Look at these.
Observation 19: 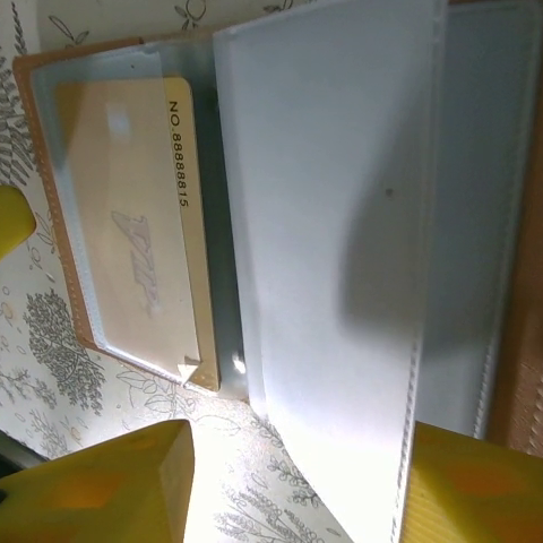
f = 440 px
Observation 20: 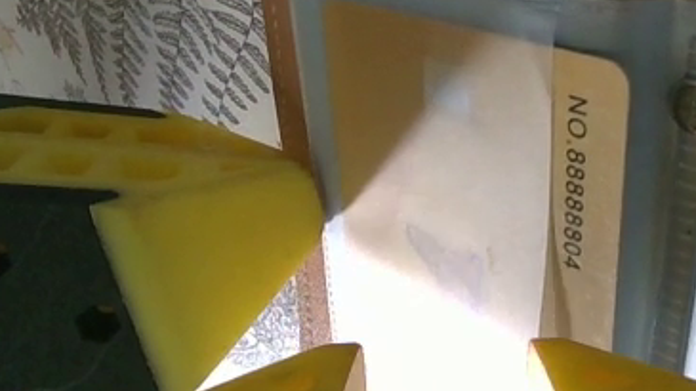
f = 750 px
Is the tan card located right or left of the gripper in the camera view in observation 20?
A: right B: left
A: right
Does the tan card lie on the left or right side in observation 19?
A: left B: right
A: left
